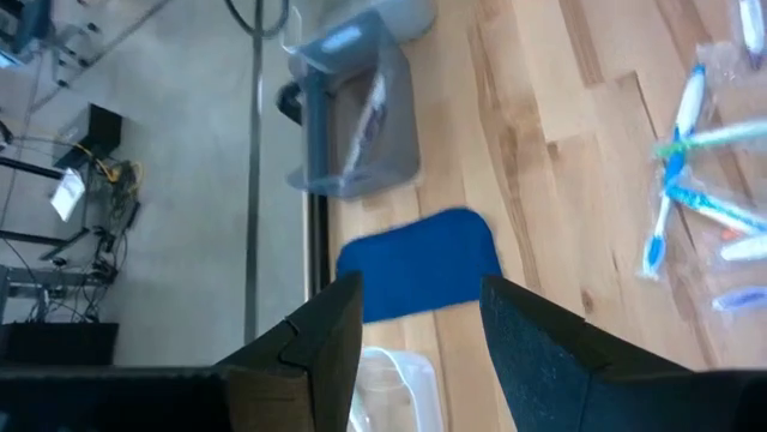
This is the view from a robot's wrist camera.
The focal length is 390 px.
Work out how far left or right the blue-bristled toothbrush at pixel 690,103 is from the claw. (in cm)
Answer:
Just about 24.0 cm to the right.
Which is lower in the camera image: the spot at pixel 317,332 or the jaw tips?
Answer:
In the camera image, the spot at pixel 317,332 appears lower than the jaw tips.
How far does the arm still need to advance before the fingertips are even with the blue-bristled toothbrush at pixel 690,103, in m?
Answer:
0.234 m or so.
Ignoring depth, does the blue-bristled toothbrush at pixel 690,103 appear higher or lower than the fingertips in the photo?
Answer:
In the photo, the blue-bristled toothbrush at pixel 690,103 appears higher than the fingertips.
